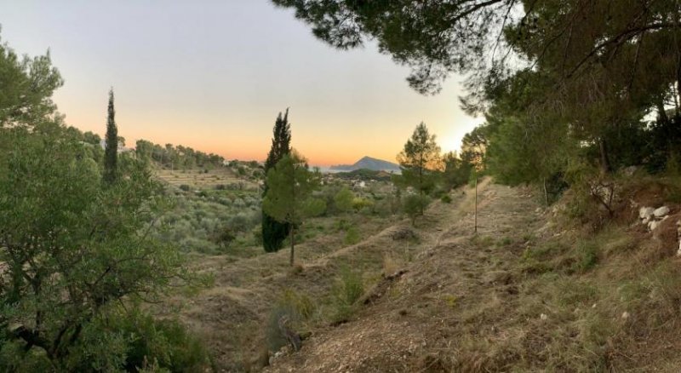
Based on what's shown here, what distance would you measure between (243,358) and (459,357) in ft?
16.5

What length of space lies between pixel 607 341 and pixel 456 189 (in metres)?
34.6

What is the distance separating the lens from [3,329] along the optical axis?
4988 millimetres

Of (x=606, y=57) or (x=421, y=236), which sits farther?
(x=421, y=236)

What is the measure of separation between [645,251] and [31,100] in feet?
58.5

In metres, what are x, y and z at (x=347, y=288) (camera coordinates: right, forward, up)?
(0.15, 7.89, -2.10)

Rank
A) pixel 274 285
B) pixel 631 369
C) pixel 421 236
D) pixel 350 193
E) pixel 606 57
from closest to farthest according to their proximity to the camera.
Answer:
pixel 631 369
pixel 606 57
pixel 274 285
pixel 421 236
pixel 350 193

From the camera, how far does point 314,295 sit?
11.5 m

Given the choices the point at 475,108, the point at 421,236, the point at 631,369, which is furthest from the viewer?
the point at 421,236

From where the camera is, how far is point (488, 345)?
13.8ft

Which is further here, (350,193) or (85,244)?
(350,193)

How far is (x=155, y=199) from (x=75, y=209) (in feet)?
3.55

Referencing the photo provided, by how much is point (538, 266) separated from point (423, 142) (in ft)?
67.1

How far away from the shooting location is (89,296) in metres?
5.36

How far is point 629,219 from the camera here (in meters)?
6.73

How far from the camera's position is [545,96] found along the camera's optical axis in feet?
20.7

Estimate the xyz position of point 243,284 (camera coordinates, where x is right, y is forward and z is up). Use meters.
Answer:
(-3.44, 13.52, -3.47)

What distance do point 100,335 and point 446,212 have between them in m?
22.0

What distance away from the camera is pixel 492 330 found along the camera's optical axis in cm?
464

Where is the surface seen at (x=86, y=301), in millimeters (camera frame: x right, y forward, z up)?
(-3646, 5496, -1655)

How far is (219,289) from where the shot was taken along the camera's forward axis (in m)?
11.9

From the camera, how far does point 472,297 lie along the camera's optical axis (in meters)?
6.05

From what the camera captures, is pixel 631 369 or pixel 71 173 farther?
pixel 71 173
